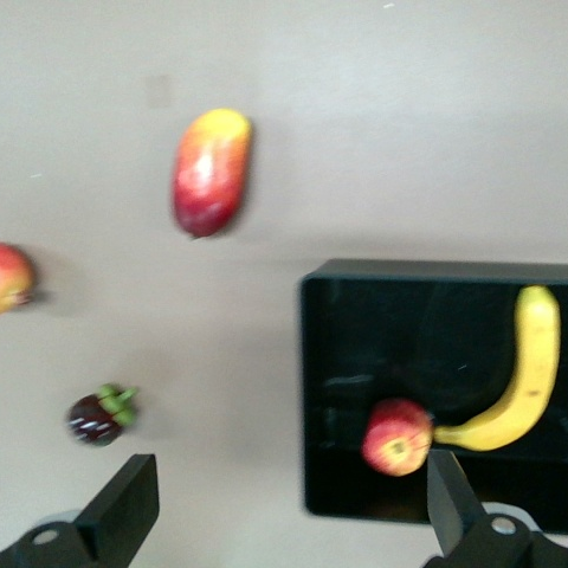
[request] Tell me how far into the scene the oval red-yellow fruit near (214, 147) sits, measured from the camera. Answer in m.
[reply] Maybe 0.400 meters.
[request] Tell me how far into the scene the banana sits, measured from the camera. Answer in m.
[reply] Maybe 0.447 meters.
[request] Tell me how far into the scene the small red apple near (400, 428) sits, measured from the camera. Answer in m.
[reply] Maybe 0.446 meters.
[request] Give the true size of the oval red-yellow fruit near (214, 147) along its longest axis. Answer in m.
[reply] It measures roughly 0.114 meters.
